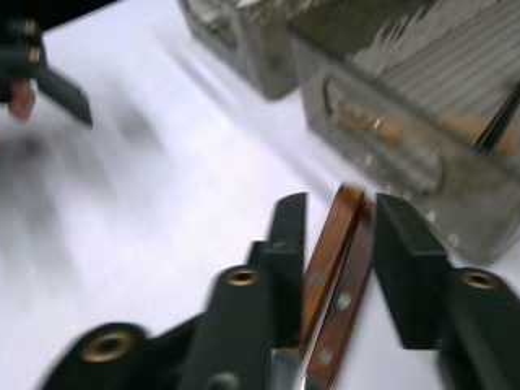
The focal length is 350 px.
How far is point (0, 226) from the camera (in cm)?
24.3
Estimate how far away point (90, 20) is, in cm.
40.3
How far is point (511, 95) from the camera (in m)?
0.223
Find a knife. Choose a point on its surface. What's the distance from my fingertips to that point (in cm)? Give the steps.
Where the fingertips would meet: pixel (332, 215), depth ≈ 11.2 cm
Knife: pixel (350, 288), depth ≈ 17.2 cm
Forward = object depth − fingertip depth = 17.2 − 11.2 = 6.0 cm
Right of the fingertips ≈ 1.3 cm
Down from the fingertips ≈ 3.9 cm
Distance = √(forward² + right² + down²) = √(6.0² + 1.3² + 3.9²) = 7.3 cm
